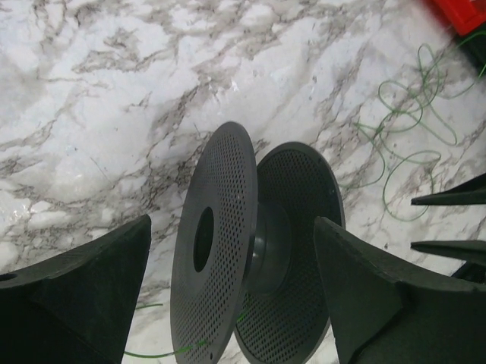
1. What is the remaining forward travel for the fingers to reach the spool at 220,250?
0.016 meters
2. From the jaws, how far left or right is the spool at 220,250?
left 0.010 meters
